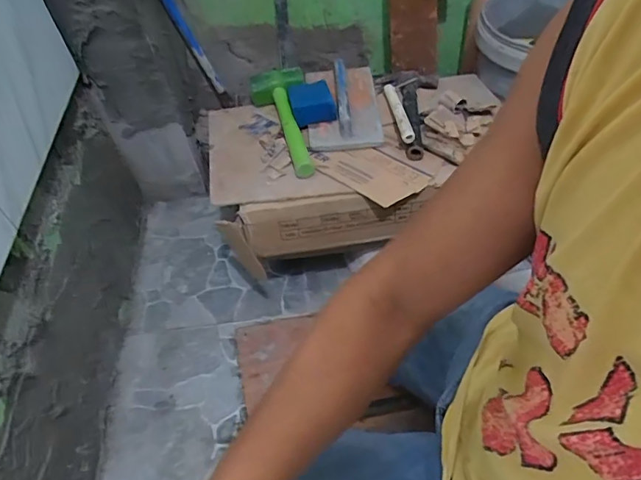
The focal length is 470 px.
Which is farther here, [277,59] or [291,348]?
[277,59]

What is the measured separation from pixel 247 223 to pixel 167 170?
466 millimetres

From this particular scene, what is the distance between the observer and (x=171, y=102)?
3.151 feet

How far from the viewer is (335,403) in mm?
378

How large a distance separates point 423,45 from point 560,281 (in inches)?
37.34

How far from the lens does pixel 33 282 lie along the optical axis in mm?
688

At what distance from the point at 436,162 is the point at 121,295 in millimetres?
657

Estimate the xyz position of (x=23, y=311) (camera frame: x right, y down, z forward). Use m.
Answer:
(-0.407, 0.098, 0.657)

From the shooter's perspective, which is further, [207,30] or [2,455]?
[207,30]

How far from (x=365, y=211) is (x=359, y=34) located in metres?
0.535

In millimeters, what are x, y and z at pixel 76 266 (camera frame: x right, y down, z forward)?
(-411, 45, 804)

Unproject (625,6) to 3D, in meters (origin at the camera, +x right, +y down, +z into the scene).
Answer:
(0.136, -0.104, 0.209)

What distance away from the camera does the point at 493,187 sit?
0.290m

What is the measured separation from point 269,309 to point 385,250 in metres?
0.635

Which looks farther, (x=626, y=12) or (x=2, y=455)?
(x=2, y=455)

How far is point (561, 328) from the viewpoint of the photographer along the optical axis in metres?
0.256

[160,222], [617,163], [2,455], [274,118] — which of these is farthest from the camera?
[160,222]

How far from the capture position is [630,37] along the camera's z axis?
0.683 ft

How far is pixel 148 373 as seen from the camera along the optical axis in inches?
34.79

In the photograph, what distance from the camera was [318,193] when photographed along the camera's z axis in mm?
790

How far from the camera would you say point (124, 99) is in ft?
3.080

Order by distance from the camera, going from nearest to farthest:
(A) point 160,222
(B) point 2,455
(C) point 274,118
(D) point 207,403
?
(B) point 2,455 < (D) point 207,403 < (C) point 274,118 < (A) point 160,222

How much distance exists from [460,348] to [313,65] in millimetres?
827
